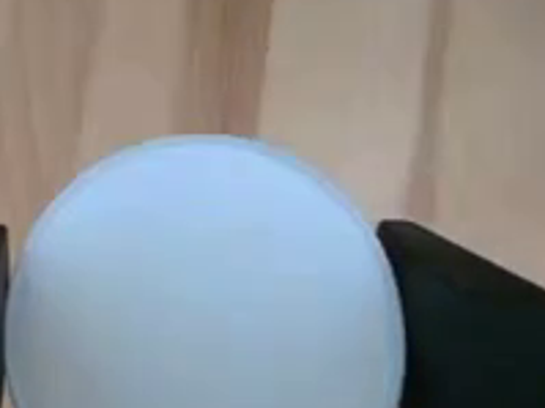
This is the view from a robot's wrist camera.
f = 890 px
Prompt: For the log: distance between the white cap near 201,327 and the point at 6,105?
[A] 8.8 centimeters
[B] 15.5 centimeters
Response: [B]

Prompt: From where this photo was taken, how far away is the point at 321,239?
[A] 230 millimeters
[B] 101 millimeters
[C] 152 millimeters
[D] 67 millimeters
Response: [B]

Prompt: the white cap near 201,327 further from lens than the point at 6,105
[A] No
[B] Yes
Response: [A]

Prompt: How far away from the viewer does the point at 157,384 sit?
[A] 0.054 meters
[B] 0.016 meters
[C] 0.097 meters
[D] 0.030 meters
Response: [C]

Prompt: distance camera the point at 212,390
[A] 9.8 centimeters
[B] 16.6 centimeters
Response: [A]

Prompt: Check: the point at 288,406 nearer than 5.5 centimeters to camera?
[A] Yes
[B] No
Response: [B]

